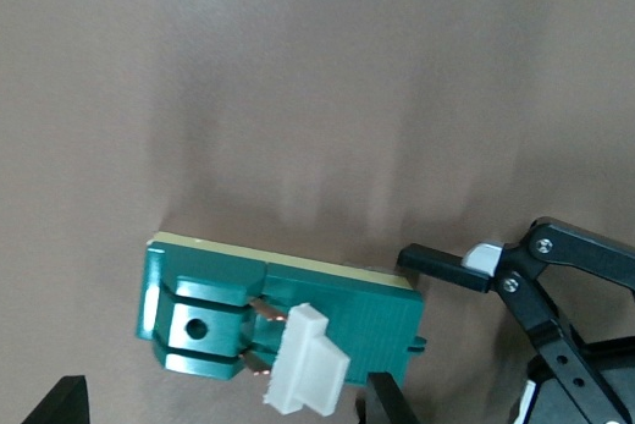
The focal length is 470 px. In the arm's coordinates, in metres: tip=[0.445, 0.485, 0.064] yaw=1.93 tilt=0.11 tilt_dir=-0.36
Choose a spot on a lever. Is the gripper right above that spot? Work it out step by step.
Lever: at (305, 376)
Spot straight below the gripper: (234, 356)
Error right in the picture ~ 0.027 m
Error up in the picture ~ 0.003 m
Picture right, in the arm's axes = (cos(yaw), sin(yaw)) = (cos(1.93), sin(1.93)) = (-0.352, 0.936)
Picture up, in the arm's axes = (-sin(yaw), cos(yaw)) = (-0.936, -0.352)
Move = error right * picture right + error up * picture up = 0.027 * (-0.352, 0.936) + 0.003 * (-0.936, -0.352) = (-0.012, 0.024) m
Goal = tip + move = (0.445, 0.485) + (-0.012, 0.024) = (0.433, 0.509) m
Distance to move = sqrt((-0.012)**2 + 0.024**2) = 0.027 m
Lined up (within 0.02 m)? 0.027 >= 0.02, so no
